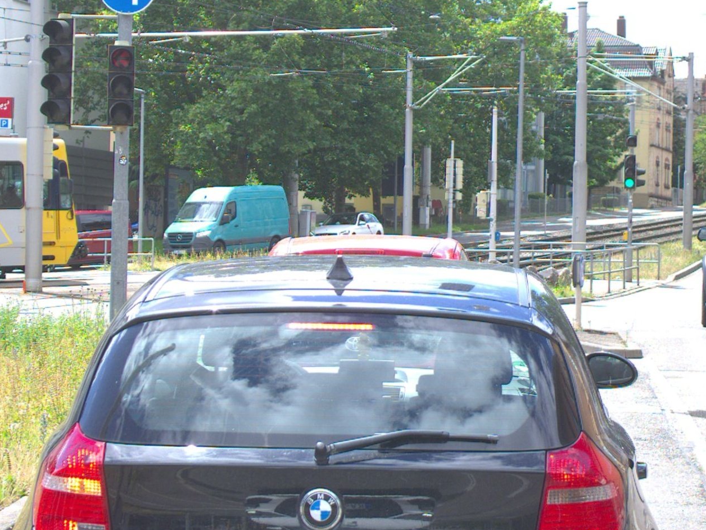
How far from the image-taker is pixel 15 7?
71142mm

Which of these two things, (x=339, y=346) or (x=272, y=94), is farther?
(x=272, y=94)

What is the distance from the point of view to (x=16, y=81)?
71.3 meters

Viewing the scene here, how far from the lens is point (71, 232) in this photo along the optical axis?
4609 cm

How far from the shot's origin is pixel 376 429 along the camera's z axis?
4.87 m

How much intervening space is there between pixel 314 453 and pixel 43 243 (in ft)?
138

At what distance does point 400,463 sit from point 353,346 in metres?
0.35

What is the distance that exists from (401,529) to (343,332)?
0.57m

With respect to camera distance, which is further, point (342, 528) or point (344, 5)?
point (344, 5)

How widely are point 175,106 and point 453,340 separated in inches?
2733

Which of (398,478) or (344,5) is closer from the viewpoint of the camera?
(398,478)

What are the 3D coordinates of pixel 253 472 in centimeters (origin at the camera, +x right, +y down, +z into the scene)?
(-23, 47, 443)

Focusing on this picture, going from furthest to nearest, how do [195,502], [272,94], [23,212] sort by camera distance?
[272,94], [23,212], [195,502]

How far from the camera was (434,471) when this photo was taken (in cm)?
442

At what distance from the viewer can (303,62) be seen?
72964mm

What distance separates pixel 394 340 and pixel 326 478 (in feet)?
1.40

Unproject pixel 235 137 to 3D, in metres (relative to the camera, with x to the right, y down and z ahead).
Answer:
(-4.27, -4.63, 70.25)

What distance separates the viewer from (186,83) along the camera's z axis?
75.6m

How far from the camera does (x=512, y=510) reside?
4454 mm

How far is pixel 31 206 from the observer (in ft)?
149

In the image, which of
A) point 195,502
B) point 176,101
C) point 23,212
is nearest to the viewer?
point 195,502

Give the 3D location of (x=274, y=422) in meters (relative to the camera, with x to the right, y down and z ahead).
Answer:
(-0.20, 0.40, 4.90)

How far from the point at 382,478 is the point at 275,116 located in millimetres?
67248
